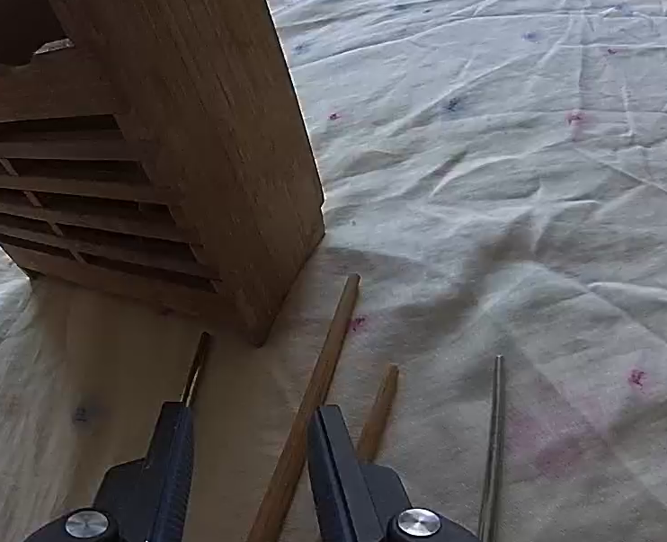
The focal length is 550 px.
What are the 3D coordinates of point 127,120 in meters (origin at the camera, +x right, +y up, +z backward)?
(-0.047, 0.035, -0.119)

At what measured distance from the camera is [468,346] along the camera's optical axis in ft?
0.551

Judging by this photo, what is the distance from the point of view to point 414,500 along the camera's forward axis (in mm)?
140

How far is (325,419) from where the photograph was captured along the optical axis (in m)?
0.115

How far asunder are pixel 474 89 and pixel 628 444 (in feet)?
0.591

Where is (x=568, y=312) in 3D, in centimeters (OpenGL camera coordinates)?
(7.6, -1.3, -16.6)

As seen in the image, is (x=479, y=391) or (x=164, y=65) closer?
(x=164, y=65)

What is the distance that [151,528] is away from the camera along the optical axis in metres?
0.077

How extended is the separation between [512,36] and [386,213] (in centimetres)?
15.1

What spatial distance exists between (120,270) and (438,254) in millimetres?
113

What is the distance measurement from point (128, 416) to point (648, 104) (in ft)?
0.842

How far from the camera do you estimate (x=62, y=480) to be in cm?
16.4

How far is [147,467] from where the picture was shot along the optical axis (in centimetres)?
9.3

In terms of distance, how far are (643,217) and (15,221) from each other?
9.66 inches

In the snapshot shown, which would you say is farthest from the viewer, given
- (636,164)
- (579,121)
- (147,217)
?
(579,121)

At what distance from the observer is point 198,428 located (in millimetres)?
169

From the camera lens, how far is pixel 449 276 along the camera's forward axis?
0.186 meters

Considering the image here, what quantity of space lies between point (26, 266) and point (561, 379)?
0.751 feet

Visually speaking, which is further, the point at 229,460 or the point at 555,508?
the point at 229,460

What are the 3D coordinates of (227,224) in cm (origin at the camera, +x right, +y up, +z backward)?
(-3.0, 1.4, -15.8)

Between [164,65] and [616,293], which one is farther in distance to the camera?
[616,293]

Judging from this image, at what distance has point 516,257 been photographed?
18.5cm

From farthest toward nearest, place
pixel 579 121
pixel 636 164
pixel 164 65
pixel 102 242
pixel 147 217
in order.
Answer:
pixel 579 121
pixel 636 164
pixel 102 242
pixel 147 217
pixel 164 65
